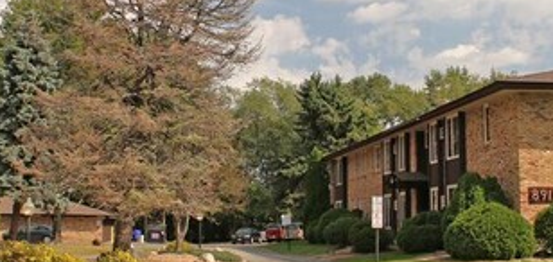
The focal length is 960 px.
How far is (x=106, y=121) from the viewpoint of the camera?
31.4m

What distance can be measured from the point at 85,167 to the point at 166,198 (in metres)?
2.79

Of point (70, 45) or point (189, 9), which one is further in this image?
point (70, 45)

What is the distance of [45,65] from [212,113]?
20.8m

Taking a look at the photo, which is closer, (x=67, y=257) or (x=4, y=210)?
(x=67, y=257)

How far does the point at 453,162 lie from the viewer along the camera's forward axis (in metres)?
39.0

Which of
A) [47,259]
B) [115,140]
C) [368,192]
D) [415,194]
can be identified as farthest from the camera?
[368,192]

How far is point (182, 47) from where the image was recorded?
31545 millimetres

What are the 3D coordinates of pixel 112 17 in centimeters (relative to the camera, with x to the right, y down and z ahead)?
(-554, -385, 3217)

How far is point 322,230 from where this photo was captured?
54.6m

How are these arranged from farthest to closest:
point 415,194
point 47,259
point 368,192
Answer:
point 368,192 > point 415,194 > point 47,259

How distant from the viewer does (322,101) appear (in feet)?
244

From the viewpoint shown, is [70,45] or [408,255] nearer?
[408,255]

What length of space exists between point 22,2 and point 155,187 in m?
35.6

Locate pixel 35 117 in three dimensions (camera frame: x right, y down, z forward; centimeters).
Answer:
(-1243, -70, 4922)

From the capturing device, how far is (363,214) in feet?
180

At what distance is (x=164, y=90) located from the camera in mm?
31445

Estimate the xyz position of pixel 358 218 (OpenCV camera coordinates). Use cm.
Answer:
(417, 444, 4947)

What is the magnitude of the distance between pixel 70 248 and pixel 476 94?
84.6 ft

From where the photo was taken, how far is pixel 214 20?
1280 inches

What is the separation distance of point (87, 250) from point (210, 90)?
19209 millimetres

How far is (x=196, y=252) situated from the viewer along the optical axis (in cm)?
3951

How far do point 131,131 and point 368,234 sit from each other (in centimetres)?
1406
